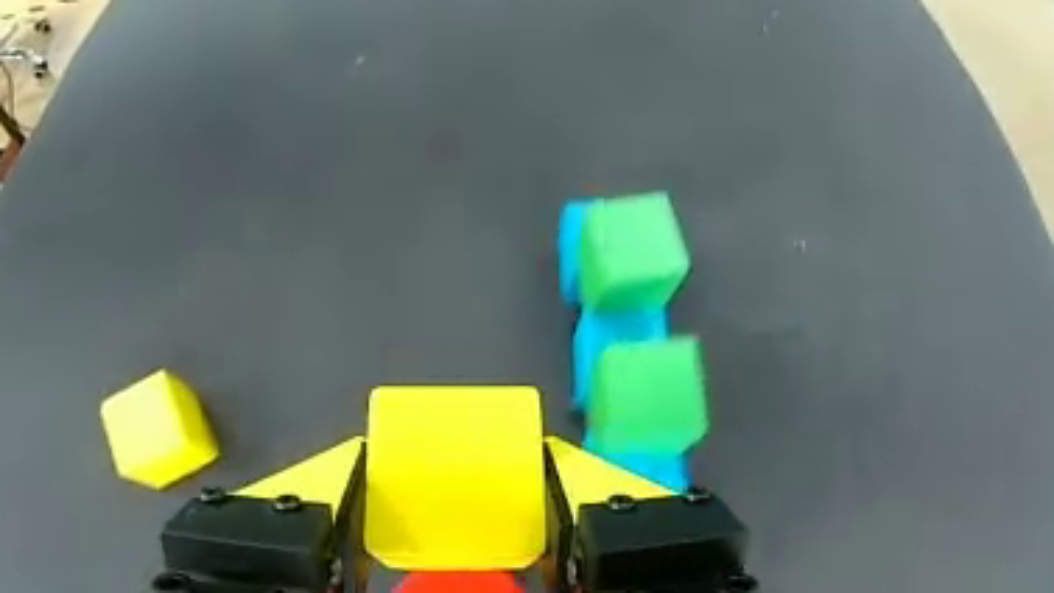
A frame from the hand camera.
Operator: If a robot asked for the item further left, in the camera's view, chose wrongly, which did it take, the green cube at 636,253 or the yellow cube at 454,454? Return JSON.
Robot: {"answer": "the green cube"}
Operator: A bar sliding in from the right side of the image would reach which one last, the green cube at 636,253 or the yellow cube at 454,454? Return JSON.
Robot: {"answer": "the yellow cube"}
Operator: To bring the camera into contact with one of the yellow cube at 454,454 or the green cube at 636,253, which needs less travel? Return JSON.
Robot: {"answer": "the yellow cube"}
Operator: If both were the same real size, which would look bigger in the photo: the green cube at 636,253 or the yellow cube at 454,454? Return JSON.
Robot: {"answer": "the yellow cube"}
